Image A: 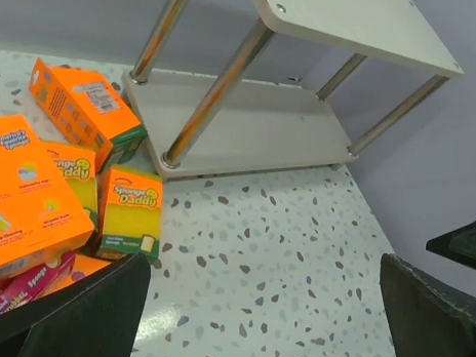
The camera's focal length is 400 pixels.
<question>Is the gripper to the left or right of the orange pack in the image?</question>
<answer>right</answer>
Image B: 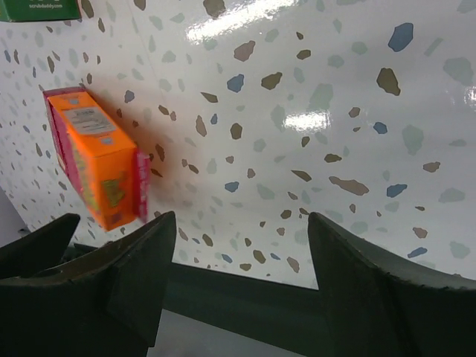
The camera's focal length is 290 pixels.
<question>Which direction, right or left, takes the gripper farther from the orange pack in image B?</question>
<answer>right</answer>
